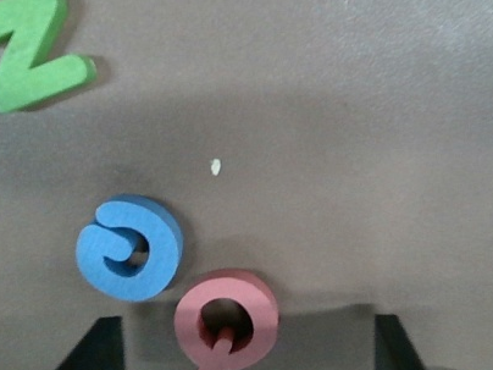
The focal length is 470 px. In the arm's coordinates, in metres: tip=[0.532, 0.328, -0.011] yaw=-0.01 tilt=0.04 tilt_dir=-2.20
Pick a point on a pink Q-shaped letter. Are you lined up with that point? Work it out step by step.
Pink Q-shaped letter: pixel (223, 321)
Going straight down, the gripper lands at: (248, 327)
Error right in the picture ≈ -0.007 m
Error up in the picture ≈ 0.008 m
Picture right, in the arm's axes = (cos(yaw), sin(yaw)) = (cos(-0.01), sin(-0.01)) = (1.000, -0.010)
Picture up, in the arm's axes = (-sin(yaw), cos(yaw)) = (0.010, 1.000)
Move = error right * picture right + error up * picture up = -0.007 * (1.000, -0.010) + 0.008 * (0.010, 1.000) = (-0.007, 0.008) m
Goal = tip + move = (0.532, 0.328) + (-0.007, 0.008) = (0.525, 0.336) m
Distance to move = sqrt((-0.007)^2 + 0.008^2) = 0.011 m
Lined up (within 0.02 m)? 0.011 < 0.02, so yes
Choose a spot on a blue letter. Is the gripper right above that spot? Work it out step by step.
Blue letter: pixel (127, 246)
Going straight down, the gripper lands at: (248, 327)
Error right in the picture ≈ -0.034 m
Error up in the picture ≈ 0.036 m
Picture right, in the arm's axes = (cos(yaw), sin(yaw)) = (cos(-0.01), sin(-0.01)) = (1.000, -0.010)
Picture up, in the arm's axes = (-sin(yaw), cos(yaw)) = (0.010, 1.000)
Move = error right * picture right + error up * picture up = -0.034 * (1.000, -0.010) + 0.036 * (0.010, 1.000) = (-0.034, 0.036) m
Goal = tip + move = (0.532, 0.328) + (-0.034, 0.036) = (0.498, 0.364) m
Distance to move = sqrt((-0.034)^2 + 0.036^2) = 0.050 m
Lined up (within 0.02 m)? 0.050 >= 0.02, so no
